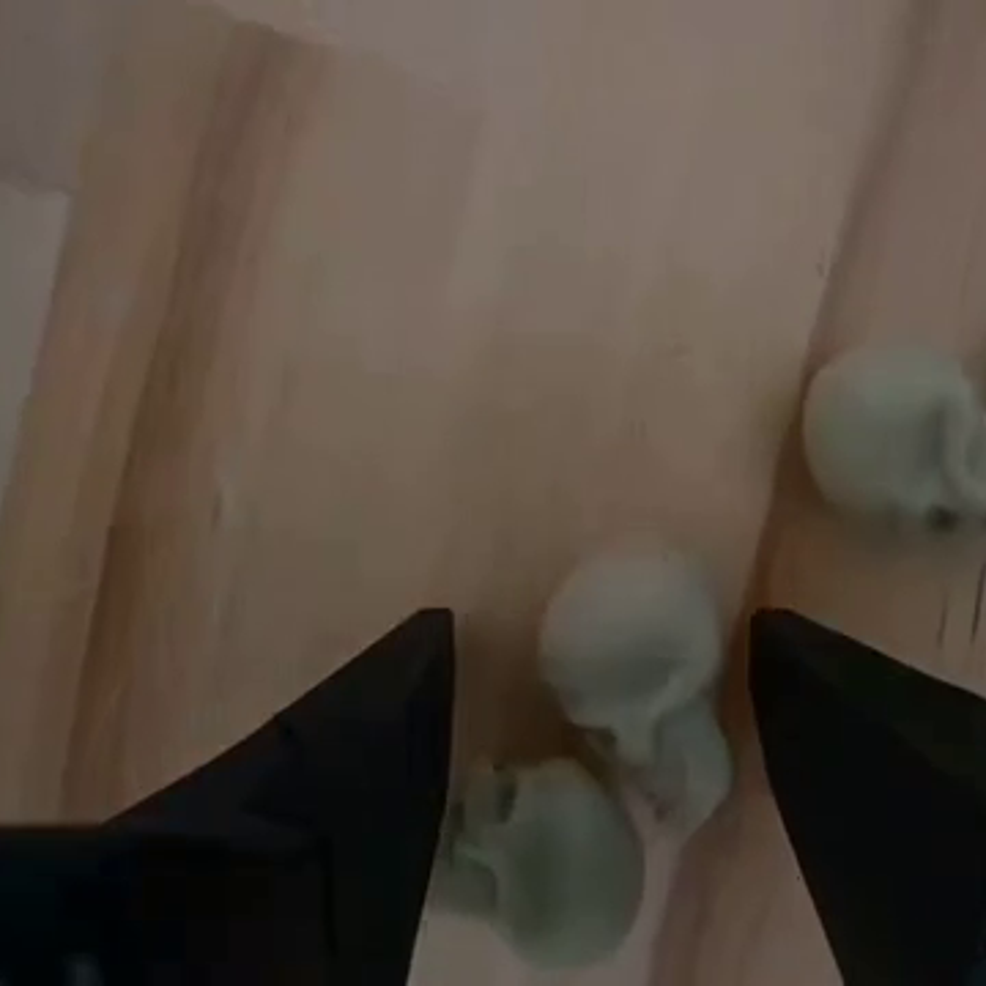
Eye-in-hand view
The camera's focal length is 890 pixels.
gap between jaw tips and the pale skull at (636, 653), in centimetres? It's 0.9 centimetres.
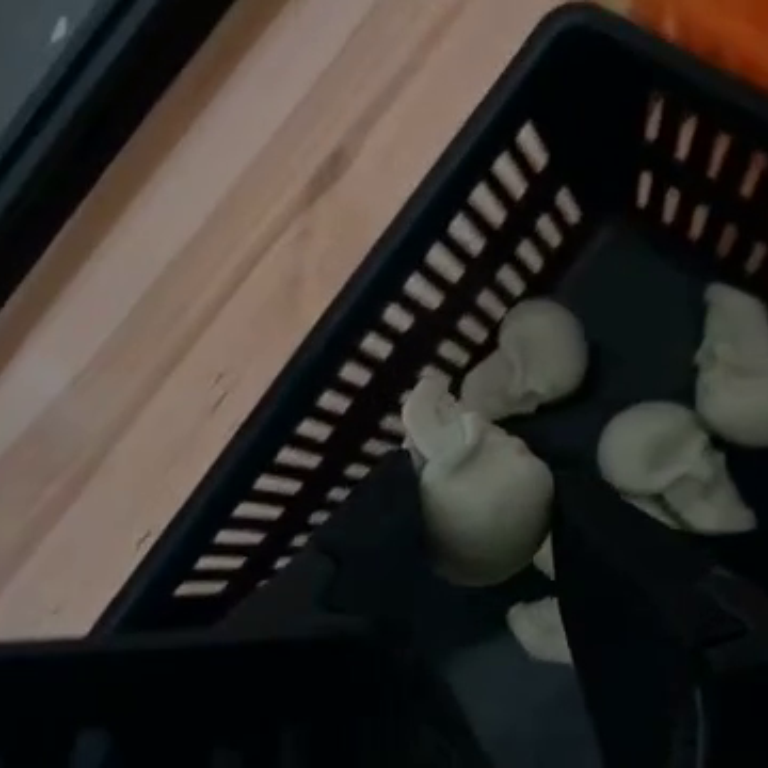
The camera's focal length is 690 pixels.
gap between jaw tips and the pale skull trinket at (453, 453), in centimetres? It's 1.4 centimetres.
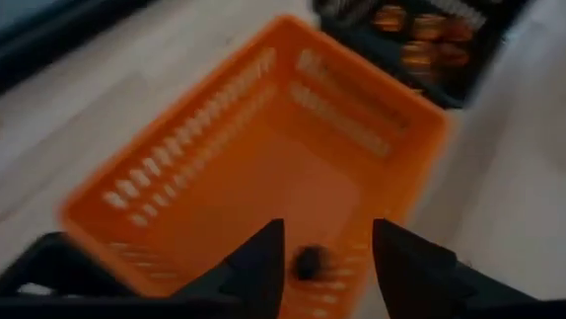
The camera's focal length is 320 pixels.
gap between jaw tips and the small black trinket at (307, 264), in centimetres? It's 6.3 centimetres.
